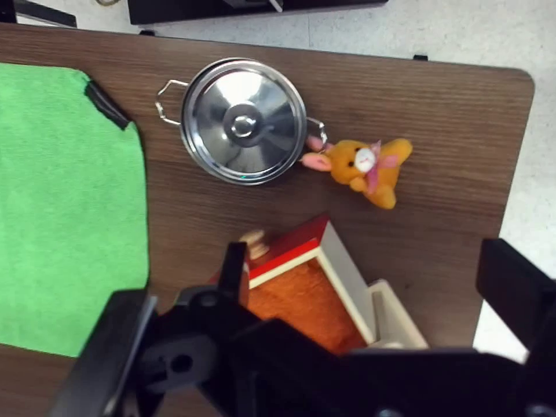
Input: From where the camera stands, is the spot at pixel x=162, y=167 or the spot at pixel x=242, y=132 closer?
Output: spot at pixel x=242, y=132
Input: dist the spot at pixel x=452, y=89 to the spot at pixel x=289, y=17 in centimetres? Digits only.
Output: 76.0
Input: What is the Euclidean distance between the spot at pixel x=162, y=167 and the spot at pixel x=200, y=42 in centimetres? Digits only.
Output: 11.7
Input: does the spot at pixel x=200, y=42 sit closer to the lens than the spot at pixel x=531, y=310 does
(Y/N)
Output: N
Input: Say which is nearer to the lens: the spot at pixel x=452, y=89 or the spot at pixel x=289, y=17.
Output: spot at pixel x=452, y=89
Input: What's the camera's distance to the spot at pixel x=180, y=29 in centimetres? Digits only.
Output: 105.1
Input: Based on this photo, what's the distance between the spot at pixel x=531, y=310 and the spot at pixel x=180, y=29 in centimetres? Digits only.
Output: 108.2
